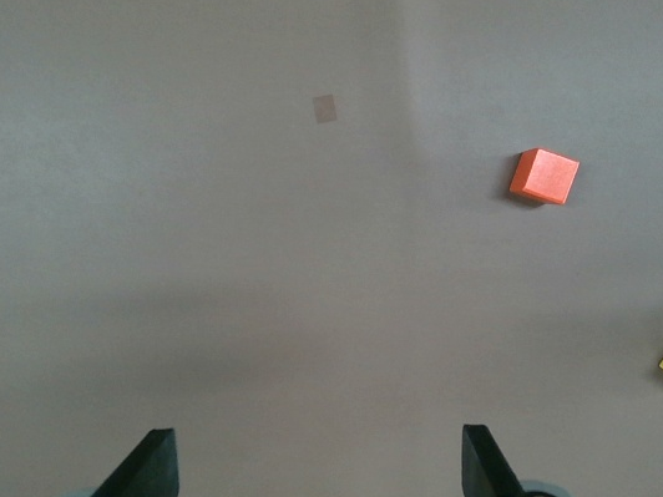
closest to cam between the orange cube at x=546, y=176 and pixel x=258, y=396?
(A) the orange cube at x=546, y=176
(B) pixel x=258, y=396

A

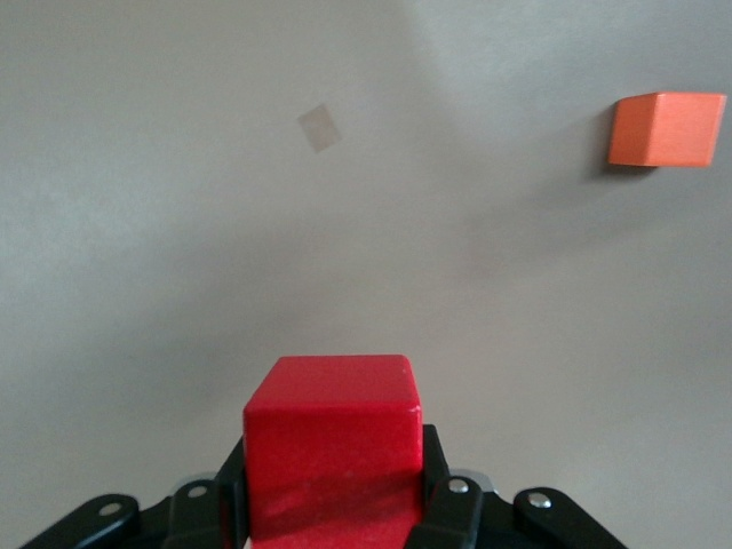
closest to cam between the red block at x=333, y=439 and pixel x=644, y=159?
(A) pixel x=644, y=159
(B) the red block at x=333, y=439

B

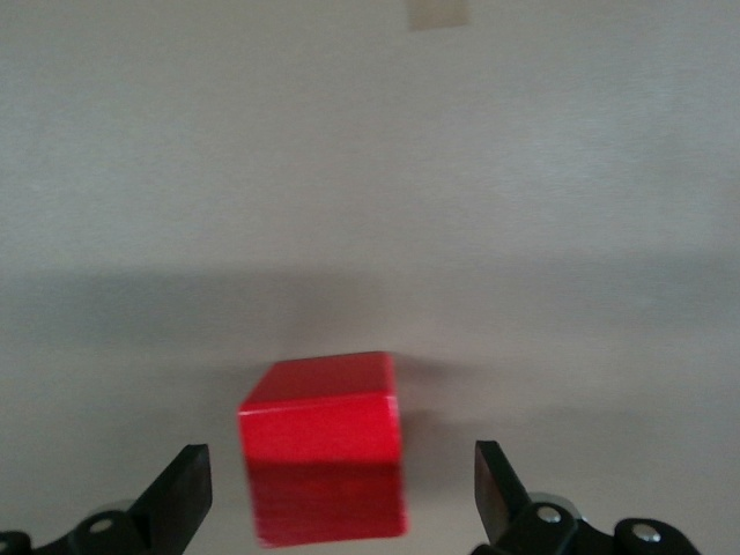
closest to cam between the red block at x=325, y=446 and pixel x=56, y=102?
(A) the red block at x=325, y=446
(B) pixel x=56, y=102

A

